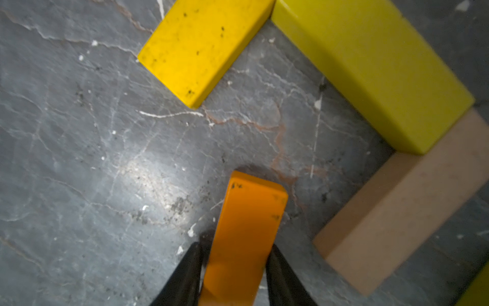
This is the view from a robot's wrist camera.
### Side offset from my fingertips to the lime-yellow block at (355,37)?
5 centimetres to the right

### Side offset from my fingertips to the tan block at (418,189)?
8 centimetres to the right

### Report fingertip-to-orange block at (255,201) range.
4 centimetres

### Vertically, in the gripper's view, how far is the tan block at (418,189) from the jaws' center line?
4 centimetres up

### Tell me how much farther the gripper must advance to line up with the lime-yellow block at (355,37).
2 centimetres

